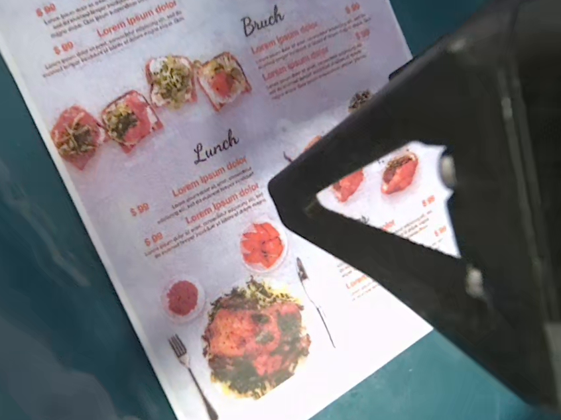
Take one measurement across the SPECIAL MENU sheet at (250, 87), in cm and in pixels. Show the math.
Actual span ~ 14.1 cm
Opposite edges: (64, 180), (394, 17)
Span in pixels = sqrt((394 - 64)**2 + (180 - 17)**2) = 368 px
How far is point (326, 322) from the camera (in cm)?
17.6
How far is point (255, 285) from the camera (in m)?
0.168
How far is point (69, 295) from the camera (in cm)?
14.4
